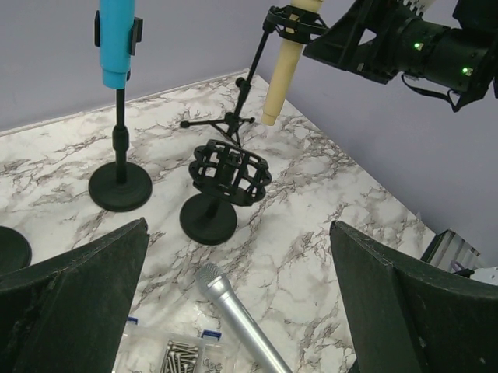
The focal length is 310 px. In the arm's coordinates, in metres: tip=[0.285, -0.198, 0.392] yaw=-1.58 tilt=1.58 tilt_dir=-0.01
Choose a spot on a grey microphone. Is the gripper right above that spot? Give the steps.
Grey microphone: at (213, 284)
Spot straight below the gripper: (163, 369)
Error right in the picture ≈ 0.052 m
Error up in the picture ≈ 0.111 m
Picture right, in the arm's axes = (cos(yaw), sin(yaw)) = (cos(-1.58), sin(-1.58)) = (-0.009, -1.000)
Picture up, in the arm's axes = (-sin(yaw), cos(yaw)) = (1.000, -0.009)
Move = error right × picture right + error up × picture up = 0.052 × (-0.009, -1.000) + 0.111 × (1.000, -0.009) = (0.111, -0.053) m
Goal = tip + move = (0.285, -0.198) + (0.111, -0.053) = (0.396, -0.251) m
Length of the move = √(0.111² + (-0.053)²) = 0.123 m
Lined up (within 0.02 m)? 0.123 ≥ 0.02, so no
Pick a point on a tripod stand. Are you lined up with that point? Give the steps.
Tripod stand: at (308, 23)
Spot straight below the gripper: (163, 369)
Error right in the picture ≈ 0.100 m
Error up in the picture ≈ 0.383 m
Picture right, in the arm's axes = (cos(yaw), sin(yaw)) = (cos(-1.58), sin(-1.58)) = (-0.009, -1.000)
Picture up, in the arm's axes = (-sin(yaw), cos(yaw)) = (1.000, -0.009)
Move = error right × picture right + error up × picture up = 0.100 × (-0.009, -1.000) + 0.383 × (1.000, -0.009) = (0.382, -0.103) m
Goal = tip + move = (0.285, -0.198) + (0.382, -0.103) = (0.667, -0.301) m
Length of the move = √(0.382² + (-0.103)²) = 0.396 m
Lined up (within 0.02 m)? 0.396 ≥ 0.02, so no
